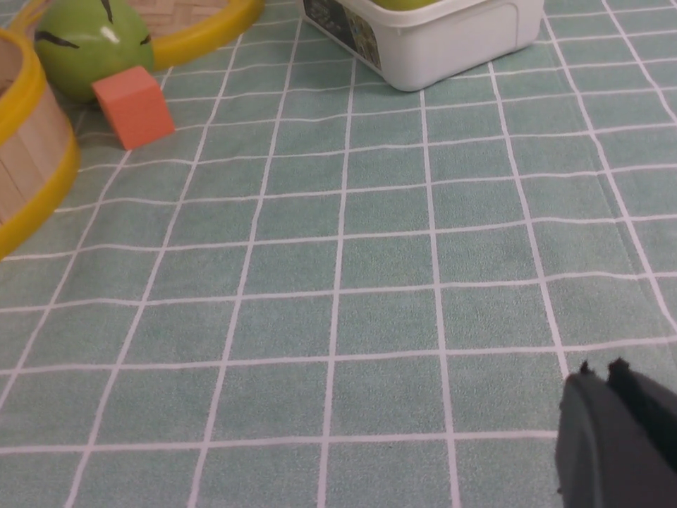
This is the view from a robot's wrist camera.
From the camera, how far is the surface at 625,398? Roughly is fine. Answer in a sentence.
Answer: Along the camera's viewing axis, the surface at 625,398 is 10 cm out.
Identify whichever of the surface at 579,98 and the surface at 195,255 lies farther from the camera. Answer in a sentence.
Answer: Ranking the surface at 579,98 and the surface at 195,255 by depth, the farther comes out as the surface at 579,98.
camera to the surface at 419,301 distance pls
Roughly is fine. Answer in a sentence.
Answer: The z-distance from the camera to the surface at 419,301 is 30 cm.
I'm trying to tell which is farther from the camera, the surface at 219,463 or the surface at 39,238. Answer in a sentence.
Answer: Of the surface at 219,463 and the surface at 39,238, the one farther from the camera is the surface at 39,238.
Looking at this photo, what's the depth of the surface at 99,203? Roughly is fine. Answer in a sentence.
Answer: The surface at 99,203 is at a depth of 39 cm.
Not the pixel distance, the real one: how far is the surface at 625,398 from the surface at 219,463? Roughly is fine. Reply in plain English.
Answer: Straight-line distance, the surface at 625,398 to the surface at 219,463: 19 cm.
